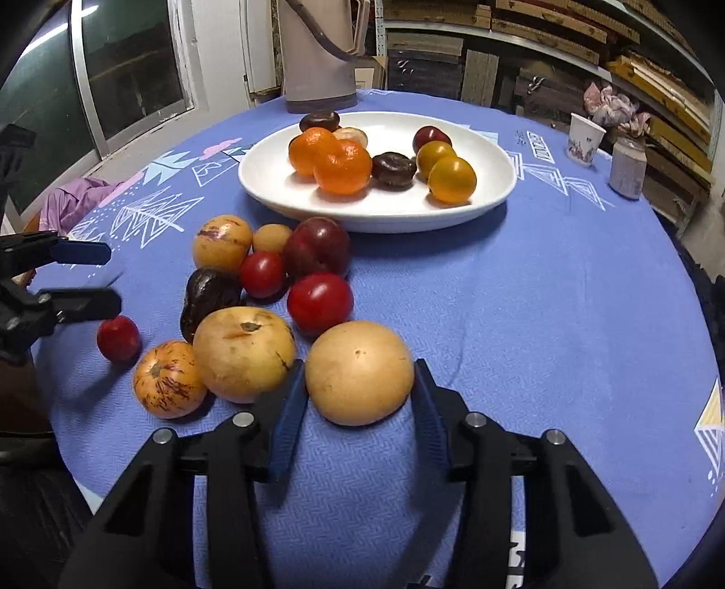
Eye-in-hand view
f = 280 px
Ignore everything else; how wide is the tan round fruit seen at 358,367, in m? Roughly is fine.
approximately 0.04 metres
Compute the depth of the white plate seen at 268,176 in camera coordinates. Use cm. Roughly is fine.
approximately 24 centimetres
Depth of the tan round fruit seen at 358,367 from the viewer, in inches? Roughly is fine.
approximately 4 inches
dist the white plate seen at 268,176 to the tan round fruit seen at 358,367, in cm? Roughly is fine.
approximately 22 centimetres
